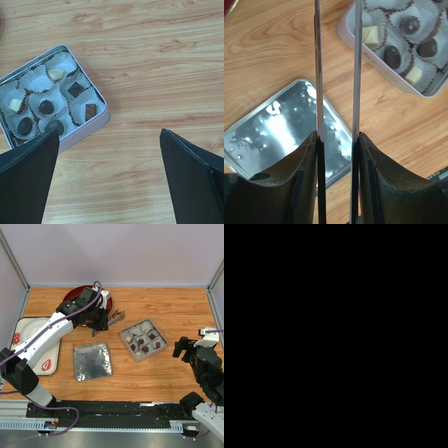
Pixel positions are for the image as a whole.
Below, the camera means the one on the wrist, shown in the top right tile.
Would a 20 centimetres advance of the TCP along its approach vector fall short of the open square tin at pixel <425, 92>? no
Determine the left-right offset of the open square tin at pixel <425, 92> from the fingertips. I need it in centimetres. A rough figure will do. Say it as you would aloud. right: fourteen centimetres
